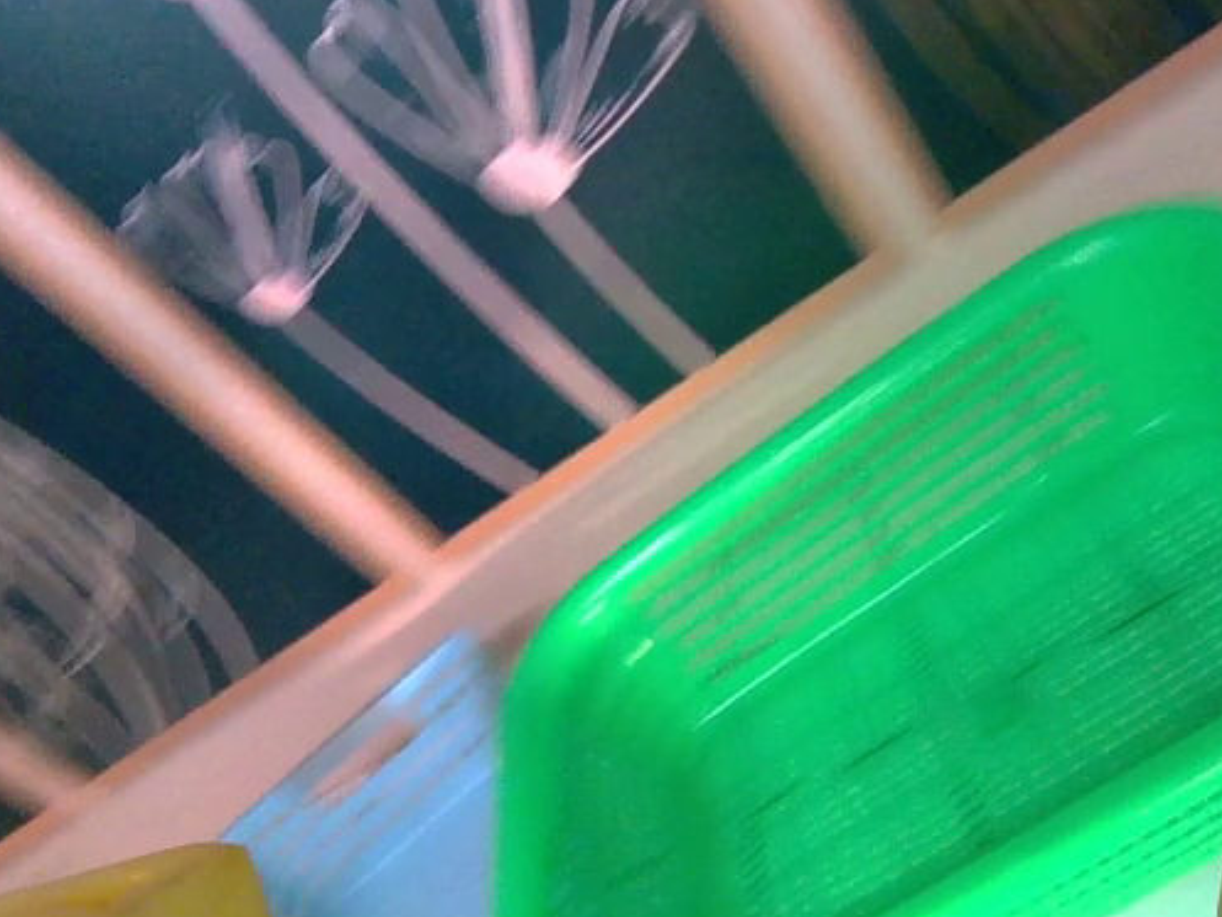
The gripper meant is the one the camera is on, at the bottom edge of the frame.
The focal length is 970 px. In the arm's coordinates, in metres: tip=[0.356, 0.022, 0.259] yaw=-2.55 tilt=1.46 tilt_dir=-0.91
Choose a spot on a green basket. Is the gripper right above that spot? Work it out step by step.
Green basket: pixel (1127, 564)
Where the gripper would land: below the picture
Error right in the picture ≈ 0.048 m
Error up in the picture ≈ 0.272 m
Picture right, in the arm's axes = (cos(yaw), sin(yaw)) = (cos(-2.55), sin(-2.55)) = (-0.830, -0.558)
Picture up, in the arm's axes = (-sin(yaw), cos(yaw)) = (0.558, -0.830)
Move = error right × picture right + error up × picture up = 0.048 × (-0.830, -0.558) + 0.272 × (0.558, -0.830) = (0.112, -0.253) m
New position = tip + move = (0.356, 0.022) + (0.112, -0.253) = (0.468, -0.231) m
Length of the move = √(0.112² + (-0.253)²) = 0.277 m
Lined up (within 0.02 m)? 0.277 ≥ 0.02, so no
